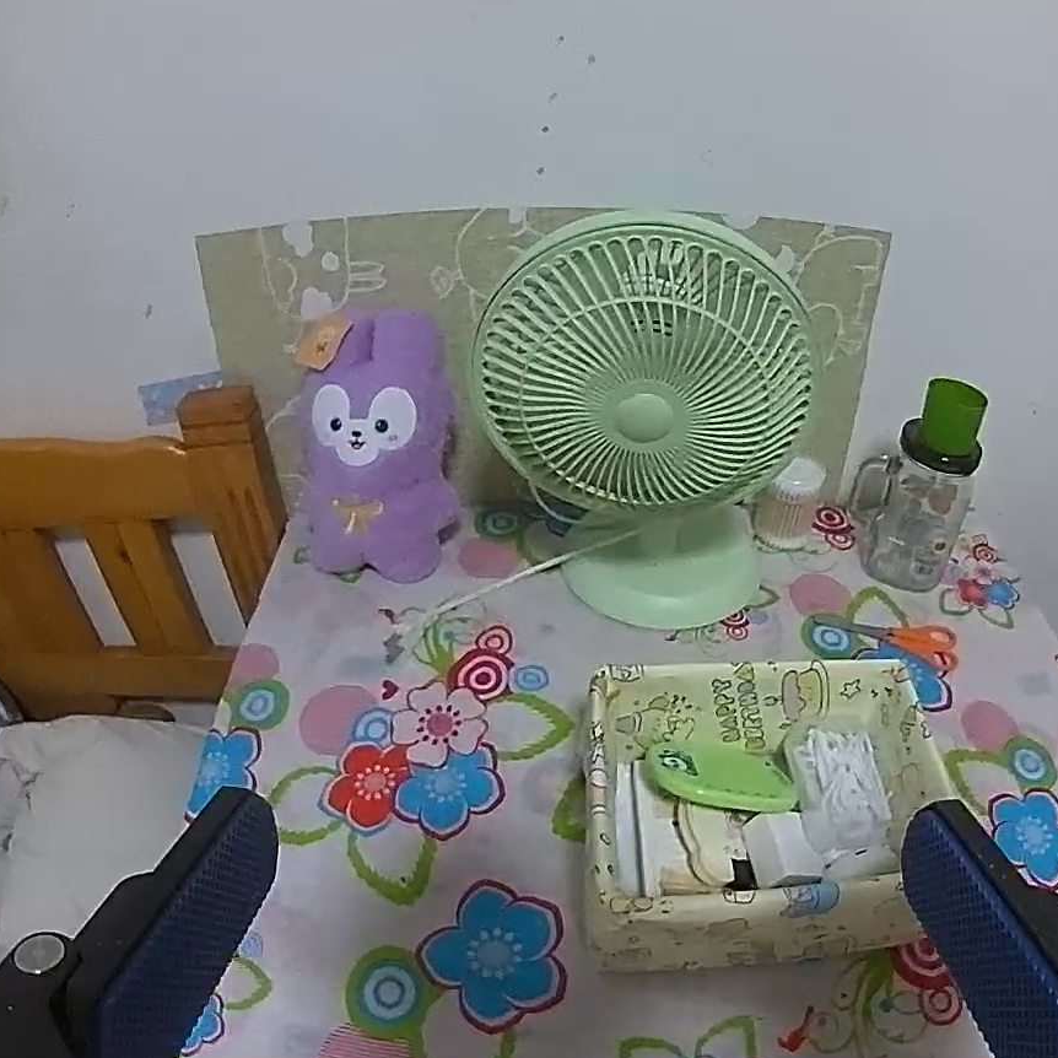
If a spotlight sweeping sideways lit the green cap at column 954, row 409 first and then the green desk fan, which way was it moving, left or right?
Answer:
left
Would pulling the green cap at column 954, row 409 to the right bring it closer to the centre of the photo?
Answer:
no
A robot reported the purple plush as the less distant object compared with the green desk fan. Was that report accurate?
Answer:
no
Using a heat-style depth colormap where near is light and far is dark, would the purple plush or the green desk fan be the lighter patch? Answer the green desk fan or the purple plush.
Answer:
the green desk fan
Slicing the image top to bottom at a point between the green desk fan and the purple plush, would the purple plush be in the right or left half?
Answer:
left
